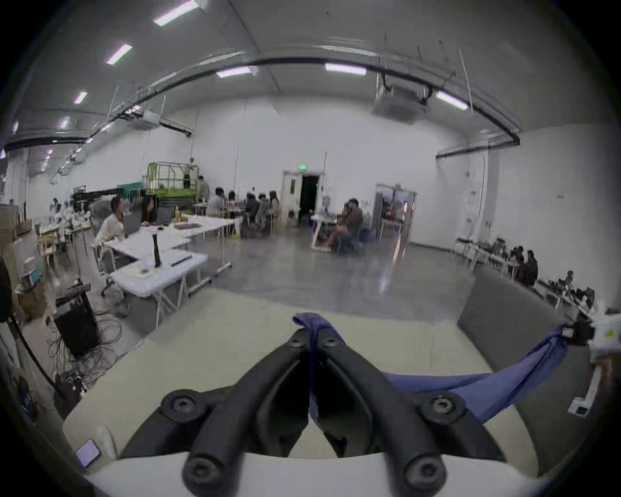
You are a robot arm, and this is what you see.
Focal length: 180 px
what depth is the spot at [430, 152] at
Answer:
5.60 metres
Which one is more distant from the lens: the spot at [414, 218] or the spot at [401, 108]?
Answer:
the spot at [414, 218]
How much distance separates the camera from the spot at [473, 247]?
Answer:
4.08 metres
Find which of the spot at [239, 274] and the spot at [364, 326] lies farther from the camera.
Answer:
the spot at [239, 274]
